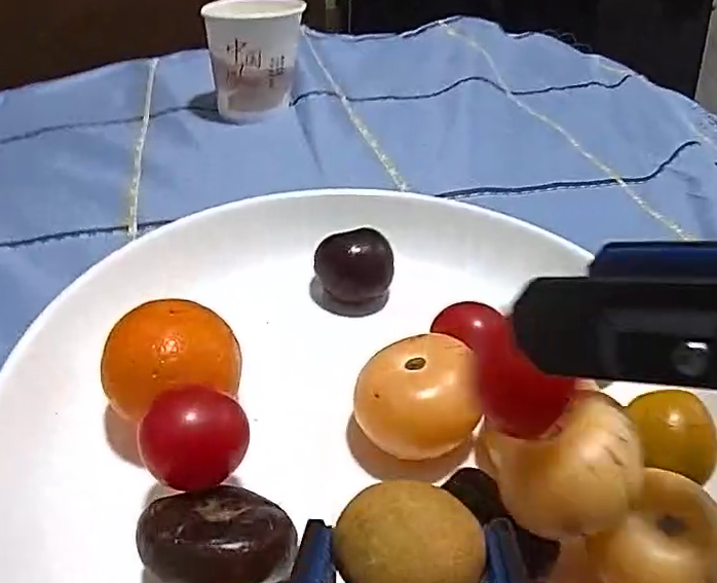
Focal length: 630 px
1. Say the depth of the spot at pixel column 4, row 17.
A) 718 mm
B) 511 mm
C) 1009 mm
C
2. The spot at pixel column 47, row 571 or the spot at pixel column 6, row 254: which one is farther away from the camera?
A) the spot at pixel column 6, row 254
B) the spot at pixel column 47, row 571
A
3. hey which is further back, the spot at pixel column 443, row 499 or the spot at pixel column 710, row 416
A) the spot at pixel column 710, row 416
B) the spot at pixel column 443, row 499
A
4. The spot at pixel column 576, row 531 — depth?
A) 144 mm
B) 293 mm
A
